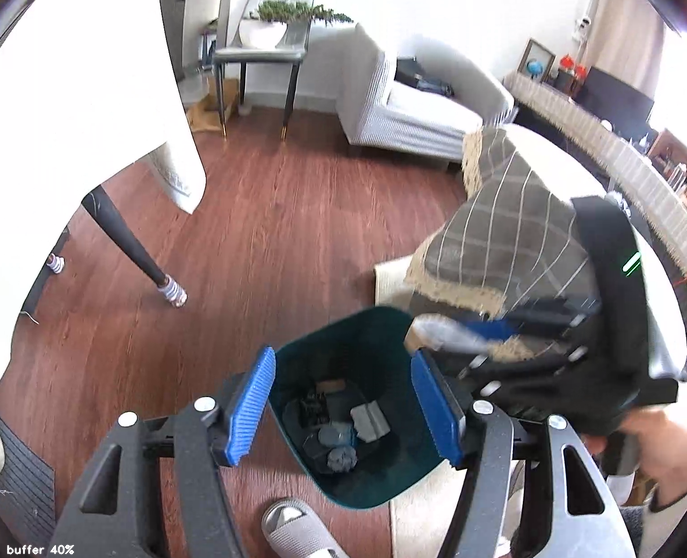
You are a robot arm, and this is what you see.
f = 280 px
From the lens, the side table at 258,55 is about eight hundred twenty-two millimetres away.
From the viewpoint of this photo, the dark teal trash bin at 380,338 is four hundred twenty-two millimetres away.
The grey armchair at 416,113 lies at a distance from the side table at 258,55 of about six hundred ninety-seven millimetres.
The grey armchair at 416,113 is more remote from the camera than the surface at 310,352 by five hundred forty-one millimetres.
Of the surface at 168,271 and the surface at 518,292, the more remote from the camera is the surface at 168,271.
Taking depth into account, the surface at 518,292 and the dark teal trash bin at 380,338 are two hundred twenty-seven millimetres apart.
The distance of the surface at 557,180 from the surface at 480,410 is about three hundred twelve millimetres.
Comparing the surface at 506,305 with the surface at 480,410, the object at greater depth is the surface at 506,305.
